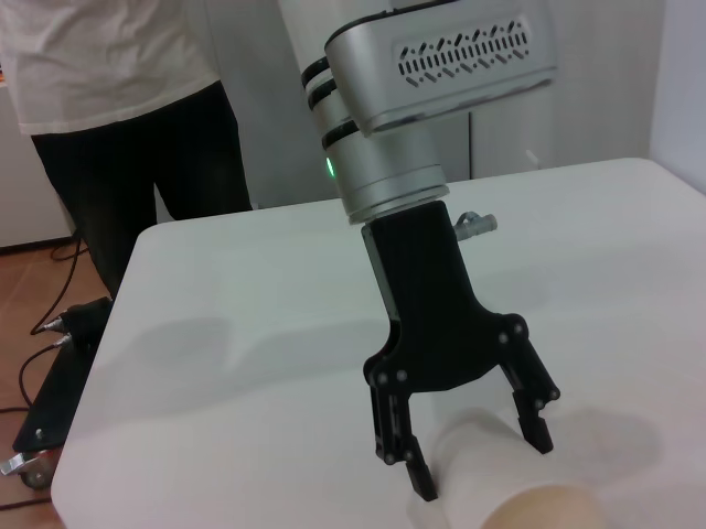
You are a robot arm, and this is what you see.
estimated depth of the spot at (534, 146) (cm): 125
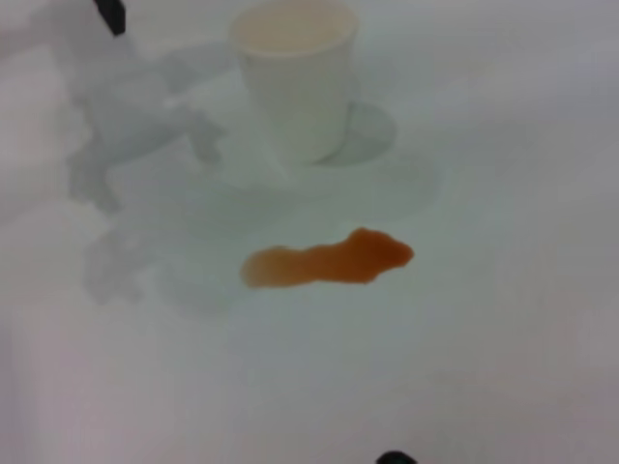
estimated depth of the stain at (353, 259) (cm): 32
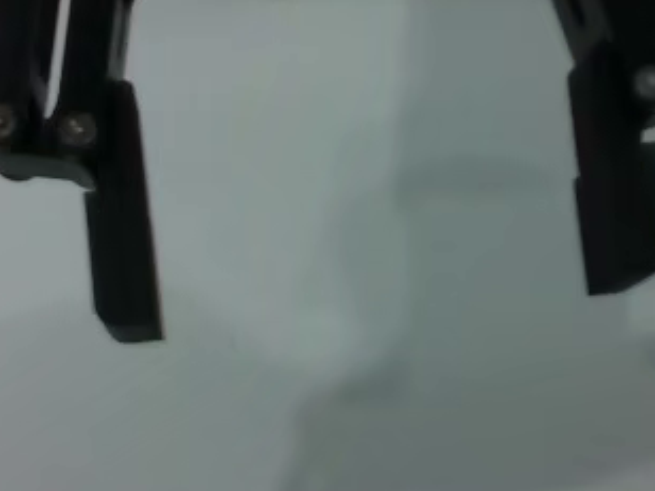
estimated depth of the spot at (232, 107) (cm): 37
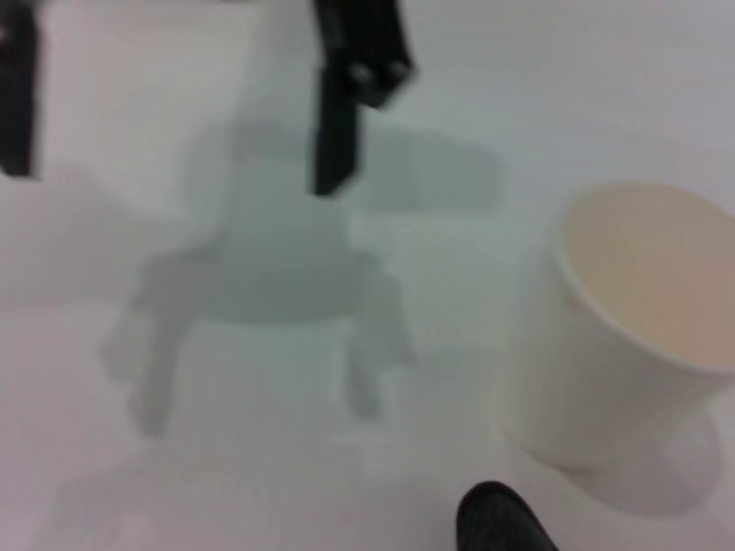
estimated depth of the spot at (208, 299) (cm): 27
